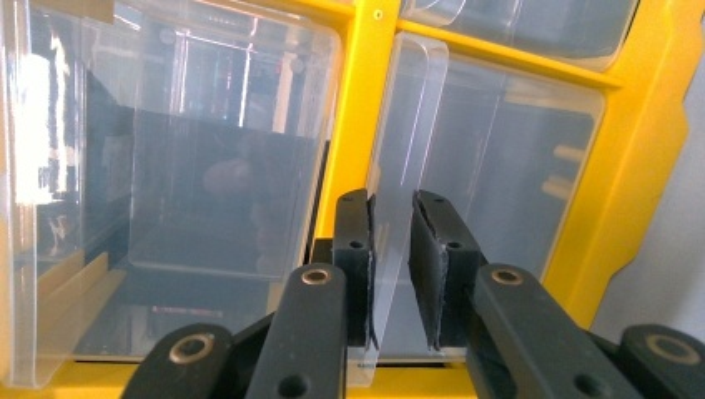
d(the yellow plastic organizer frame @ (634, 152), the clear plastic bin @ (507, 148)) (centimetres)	4
